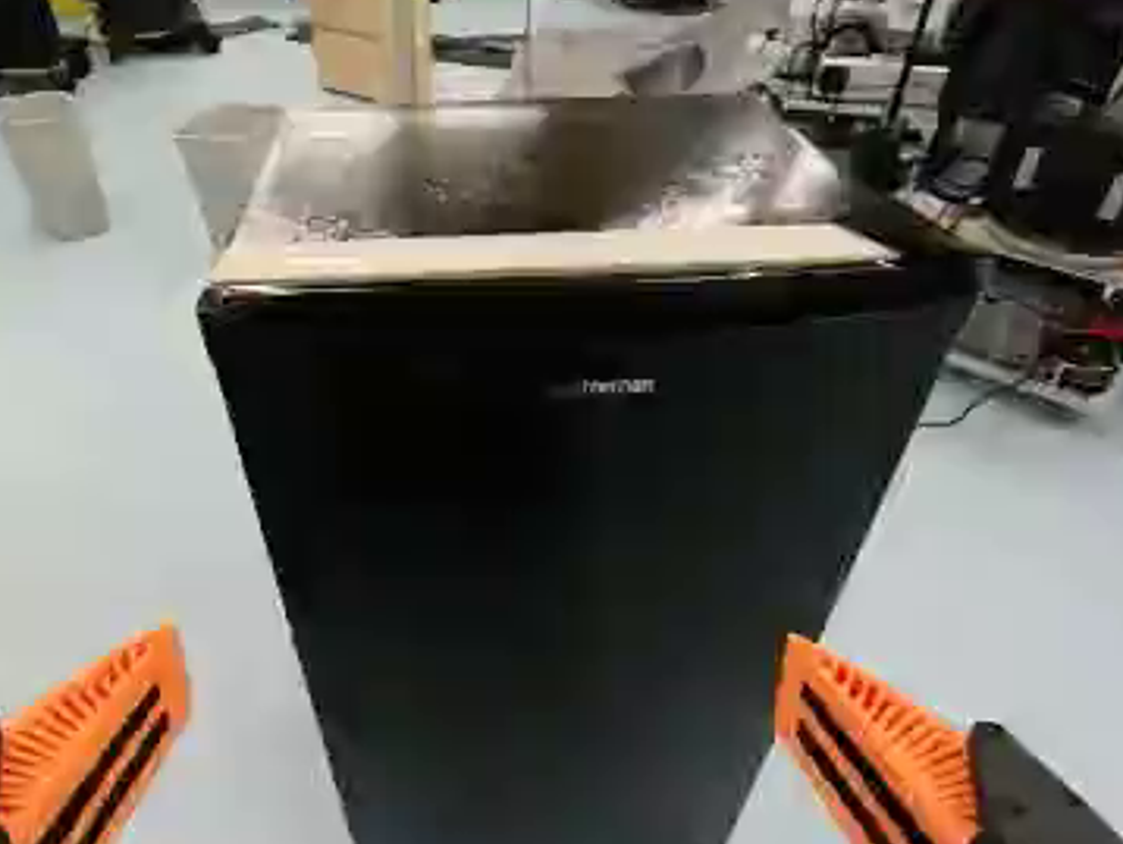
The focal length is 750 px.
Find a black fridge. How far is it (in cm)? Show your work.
Pixel: (572, 550)
Edges: (254, 504), (902, 453)
Span in pixels = √((902 - 254)² + (504 - 453)²) = 650 px
Real span ≈ 46.3 cm
Distance from the camera = focal length · real span / span in pixels = 750 · 46.3 / 650 = 53.4 cm
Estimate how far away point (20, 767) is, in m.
0.113
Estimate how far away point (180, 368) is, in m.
1.851
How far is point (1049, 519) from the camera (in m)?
1.453
